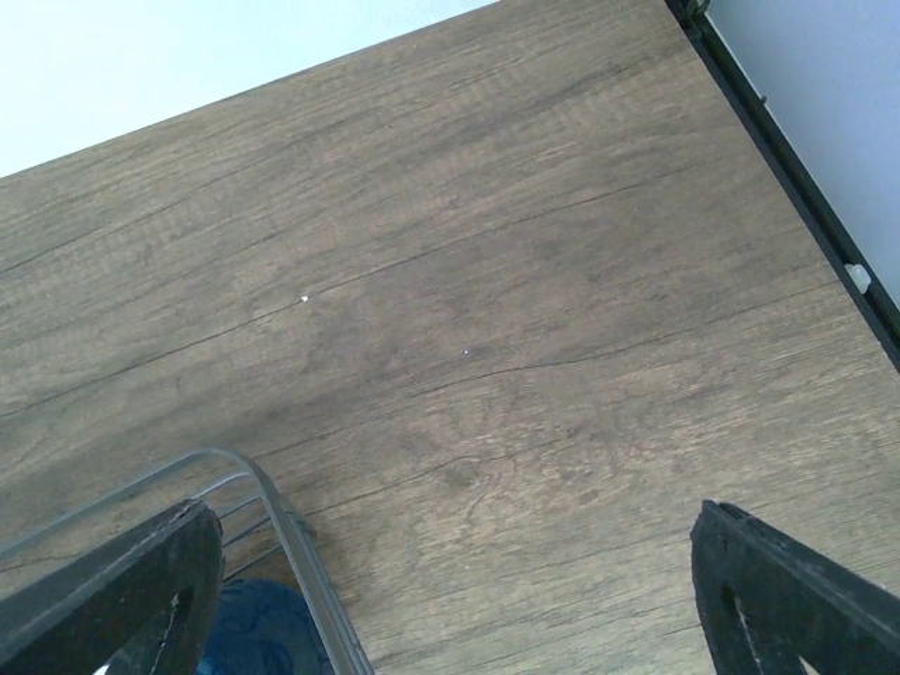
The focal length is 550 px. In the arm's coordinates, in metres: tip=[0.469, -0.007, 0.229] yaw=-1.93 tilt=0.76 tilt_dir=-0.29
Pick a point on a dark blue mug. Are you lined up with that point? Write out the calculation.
Dark blue mug: at (263, 633)
Going straight down, the gripper lands at: (479, 526)
Gap right in the image ≈ -0.090 m
Gap up in the image ≈ -0.044 m
Image right, in the arm's axes = (cos(yaw), sin(yaw)) = (cos(-1.93), sin(-1.93)) = (-0.352, -0.936)
Image up, in the arm's axes = (-sin(yaw), cos(yaw)) = (0.936, -0.352)
Move = gap right × image right + gap up × image up = -0.090 × (-0.352, -0.936) + (-0.044) × (0.936, -0.352) = (-0.010, 0.100) m
New position = tip + move = (0.469, -0.007) + (-0.010, 0.100) = (0.459, 0.093) m
Distance to move = √((-0.010)² + 0.100²) = 0.100 m
Lined up (within 0.02 m)? 0.100 ≥ 0.02, so no
